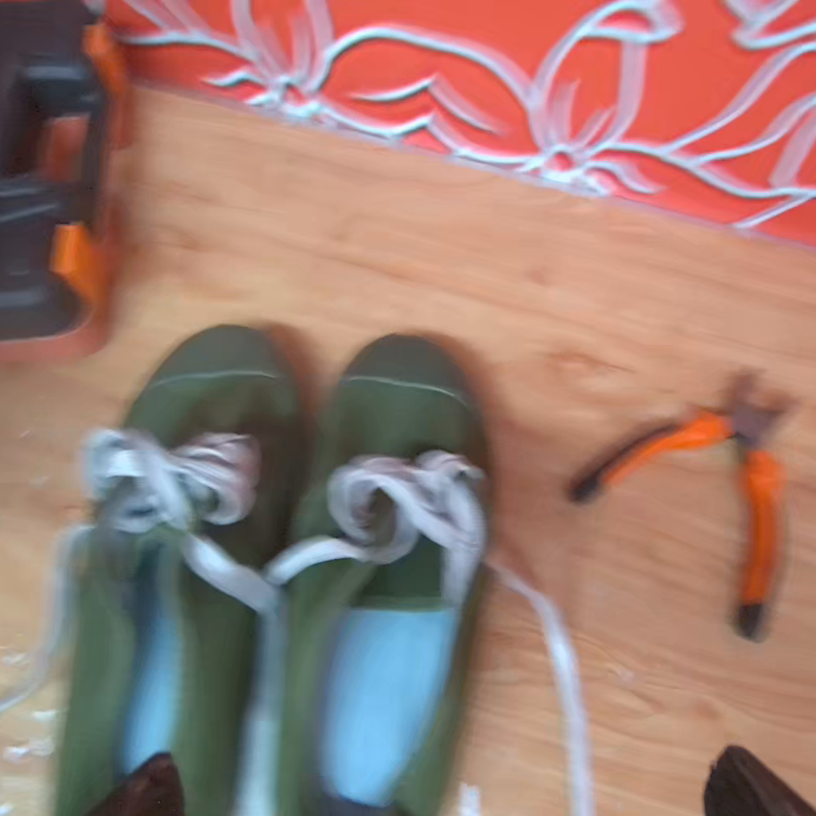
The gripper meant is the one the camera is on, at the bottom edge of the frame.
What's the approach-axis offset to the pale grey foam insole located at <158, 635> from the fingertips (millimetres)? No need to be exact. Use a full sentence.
The approach-axis offset between the TCP and the pale grey foam insole located at <158, 635> is 116 mm.
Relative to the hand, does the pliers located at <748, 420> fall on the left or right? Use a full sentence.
To center on the pliers located at <748, 420>, the arm must translate right.
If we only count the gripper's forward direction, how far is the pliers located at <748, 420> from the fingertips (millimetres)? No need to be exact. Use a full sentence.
Counting only the direction the gripper points, the pliers located at <748, 420> are ahead of the jaw tips by 261 mm.
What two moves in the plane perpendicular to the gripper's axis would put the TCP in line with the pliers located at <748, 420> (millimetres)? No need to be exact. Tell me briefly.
You'd move 187 mm right and 39 mm down.
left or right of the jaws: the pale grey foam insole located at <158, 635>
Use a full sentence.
To center on the pale grey foam insole located at <158, 635>, the arm must translate left.
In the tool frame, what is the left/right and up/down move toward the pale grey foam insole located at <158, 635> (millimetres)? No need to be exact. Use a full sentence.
It's 127 mm left and 75 mm down in the gripper's frame.
